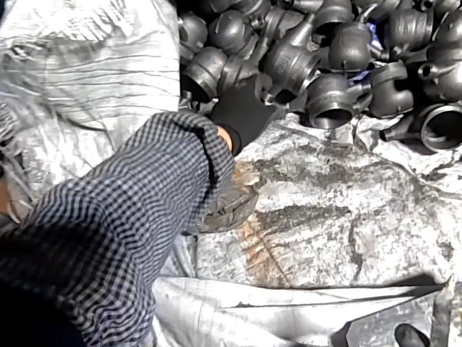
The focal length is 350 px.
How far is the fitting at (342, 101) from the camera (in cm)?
65.5
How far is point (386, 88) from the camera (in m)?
0.61
